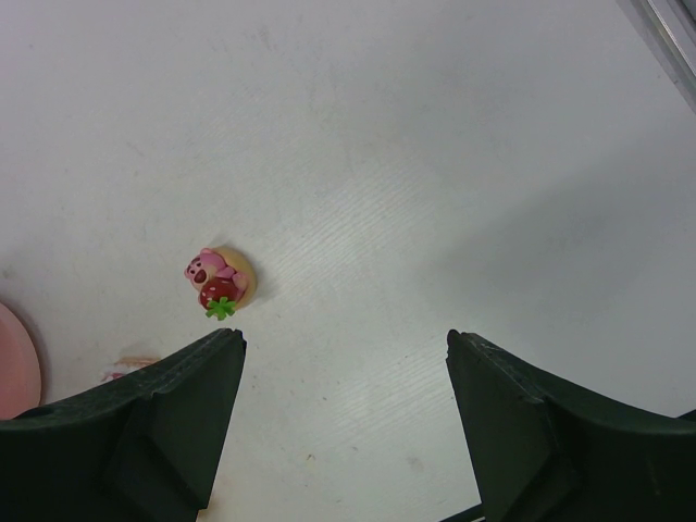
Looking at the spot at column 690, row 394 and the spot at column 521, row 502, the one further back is the spot at column 690, row 394.
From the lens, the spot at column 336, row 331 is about 39 cm away.
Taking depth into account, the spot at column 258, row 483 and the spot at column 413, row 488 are 15 cm apart.
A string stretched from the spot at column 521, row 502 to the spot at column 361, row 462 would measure 34 cm.
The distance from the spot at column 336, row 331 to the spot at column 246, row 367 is 10 cm.
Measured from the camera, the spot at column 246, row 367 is 41 cm away.
